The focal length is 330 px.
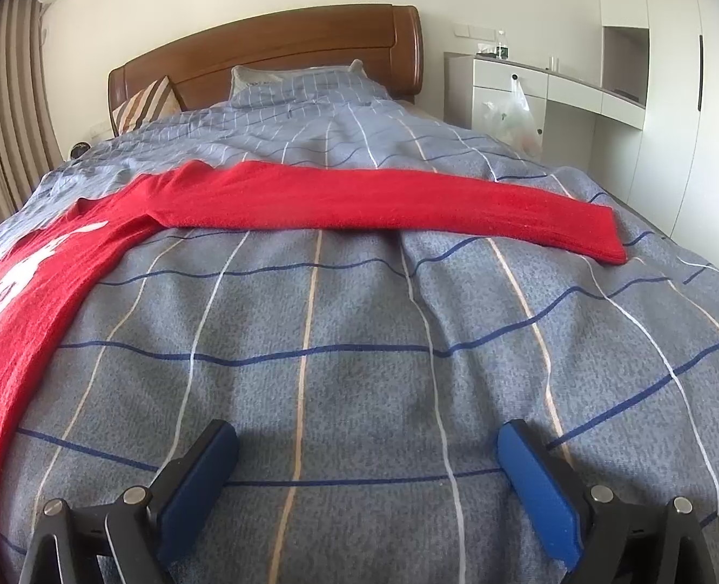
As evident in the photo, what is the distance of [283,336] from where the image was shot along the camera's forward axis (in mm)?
126

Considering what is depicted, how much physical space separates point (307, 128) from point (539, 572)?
626 millimetres

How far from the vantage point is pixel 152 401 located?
10.0 centimetres

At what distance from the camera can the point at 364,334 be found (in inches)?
4.98

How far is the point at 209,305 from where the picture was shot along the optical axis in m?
0.142

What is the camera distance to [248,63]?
1.357m

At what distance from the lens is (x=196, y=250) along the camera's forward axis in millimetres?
185

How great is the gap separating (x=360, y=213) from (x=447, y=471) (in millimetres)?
148

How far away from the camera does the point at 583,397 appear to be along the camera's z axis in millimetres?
88

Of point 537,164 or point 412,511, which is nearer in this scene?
point 412,511

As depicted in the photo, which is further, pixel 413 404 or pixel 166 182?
pixel 166 182

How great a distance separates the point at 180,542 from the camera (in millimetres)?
54

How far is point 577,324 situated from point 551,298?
0.058 ft

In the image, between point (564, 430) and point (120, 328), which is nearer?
point (564, 430)

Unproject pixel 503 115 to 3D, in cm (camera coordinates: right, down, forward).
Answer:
(65.4, -84.1, 129.3)

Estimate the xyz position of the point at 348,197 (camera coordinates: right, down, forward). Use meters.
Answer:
(-0.007, -0.062, 0.214)

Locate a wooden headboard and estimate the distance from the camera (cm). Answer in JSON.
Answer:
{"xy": [274, 53], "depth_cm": 135.1}

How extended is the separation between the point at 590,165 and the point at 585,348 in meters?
2.556

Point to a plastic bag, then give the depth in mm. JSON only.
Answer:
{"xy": [516, 115], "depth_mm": 1295}
